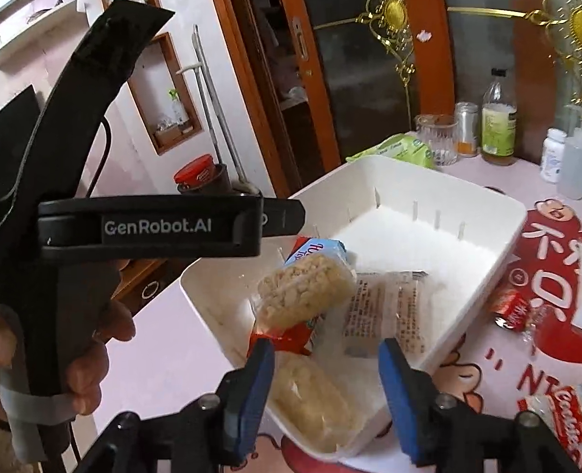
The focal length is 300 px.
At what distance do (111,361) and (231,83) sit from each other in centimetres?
123.3

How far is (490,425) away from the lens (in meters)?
0.06

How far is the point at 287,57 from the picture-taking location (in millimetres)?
1174

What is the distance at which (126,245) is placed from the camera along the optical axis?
0.08 meters

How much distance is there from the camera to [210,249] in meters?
0.08

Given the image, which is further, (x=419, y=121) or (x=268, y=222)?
(x=419, y=121)

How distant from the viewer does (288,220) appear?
14.5 centimetres

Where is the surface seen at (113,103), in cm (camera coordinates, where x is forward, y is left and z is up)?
(116.4, 90.5, 68.4)

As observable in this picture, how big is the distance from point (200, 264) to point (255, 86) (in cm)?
100.3

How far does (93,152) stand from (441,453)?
1.65m

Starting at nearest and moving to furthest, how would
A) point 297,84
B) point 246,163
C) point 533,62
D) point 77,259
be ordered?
1. point 77,259
2. point 533,62
3. point 297,84
4. point 246,163

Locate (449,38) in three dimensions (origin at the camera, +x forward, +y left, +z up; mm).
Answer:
(458, -318, 446)

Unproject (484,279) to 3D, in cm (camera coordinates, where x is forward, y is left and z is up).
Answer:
(18.9, -14.9, -3.0)

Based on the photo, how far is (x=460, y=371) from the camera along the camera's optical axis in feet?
0.71

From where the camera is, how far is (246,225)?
8.8 centimetres

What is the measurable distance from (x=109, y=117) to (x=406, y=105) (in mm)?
1346

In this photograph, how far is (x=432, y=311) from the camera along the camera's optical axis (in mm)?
276

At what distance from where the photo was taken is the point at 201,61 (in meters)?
1.19

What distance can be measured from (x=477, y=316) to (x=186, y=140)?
4.972 feet

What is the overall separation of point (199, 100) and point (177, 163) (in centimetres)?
34.4

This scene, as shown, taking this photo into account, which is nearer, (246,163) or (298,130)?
(298,130)

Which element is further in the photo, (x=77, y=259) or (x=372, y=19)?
(x=372, y=19)

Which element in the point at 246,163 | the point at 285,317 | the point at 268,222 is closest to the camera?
the point at 268,222
